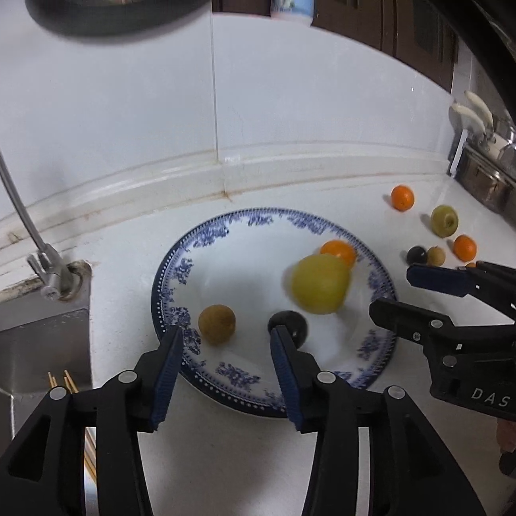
width across the small brown fruit @ (216, 324) (cm)	3
est. distance the large yellow-green fruit @ (320, 284) to the blue-patterned plate @ (380, 357) (cm)	8
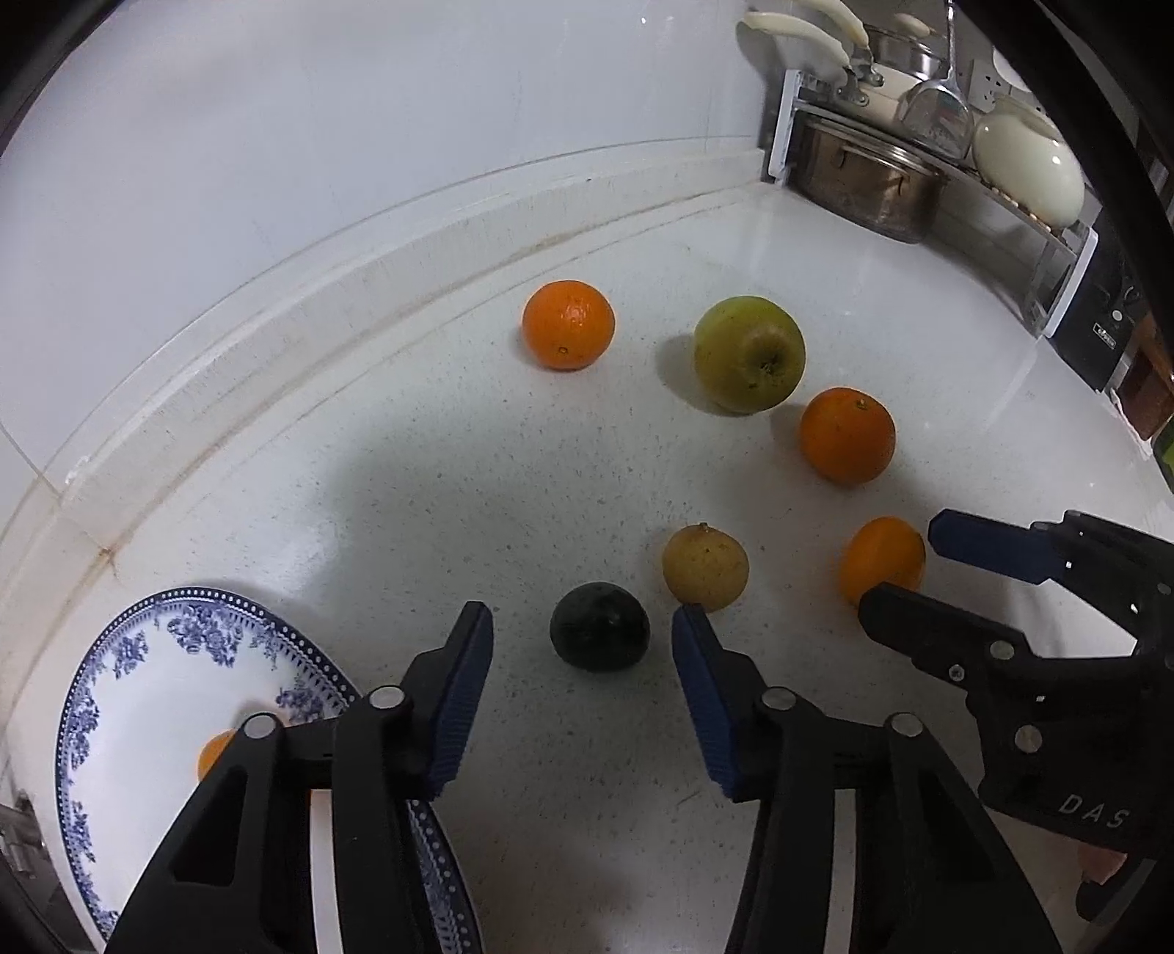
width across the dark green fruit @ (600, 627) (cm)	3
est. distance the green apple @ (748, 354) to the raised ledge @ (366, 293) (cm)	19
